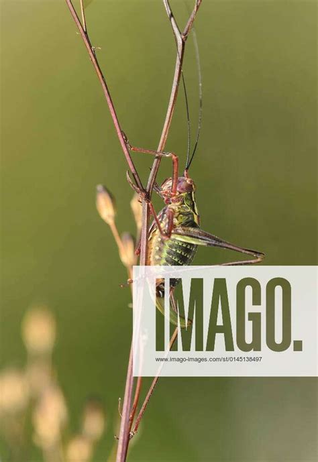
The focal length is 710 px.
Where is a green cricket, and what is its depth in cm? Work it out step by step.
Position in the image: (180, 230)
Edge pixels: (167, 152), (190, 324)
Apparent span = sqrt((190 - 167)^2 + (324 - 152)^2) = 174 px
Real span: about 3.2 cm
Distance = focal length * real span / apparent span = 710 * 3.2 / 174 = 13.1 cm
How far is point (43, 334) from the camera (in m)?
0.119
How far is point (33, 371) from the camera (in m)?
0.123
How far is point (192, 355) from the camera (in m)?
0.164
